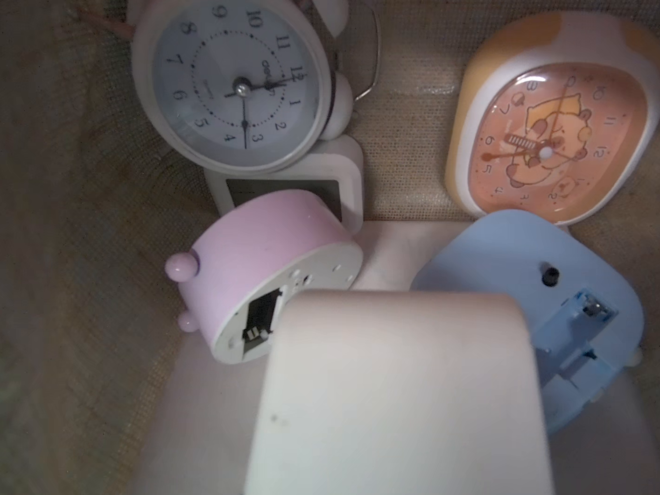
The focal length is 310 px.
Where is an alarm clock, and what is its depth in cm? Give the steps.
Position in the image: (566, 82)
Endpoints: (458, 100), (651, 135)
Span in the image = √((651 - 458)² + (135 - 100)²) = 196 px
Actual span ≈ 9.2 cm
Depth = focal length · actual span / span in the image = 310 · 9.2 / 196 = 14.6 cm
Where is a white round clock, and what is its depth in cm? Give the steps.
Position in the image: (242, 94)
Endpoints: (136, 88), (349, 88)
Span in the image = 349 - 136 = 213 px
Actual span ≈ 9.2 cm
Depth = focal length · actual span / span in the image = 310 · 9.2 / 213 = 13.4 cm
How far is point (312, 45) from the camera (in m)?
0.131
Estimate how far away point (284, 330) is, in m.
0.069
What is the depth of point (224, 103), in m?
0.141
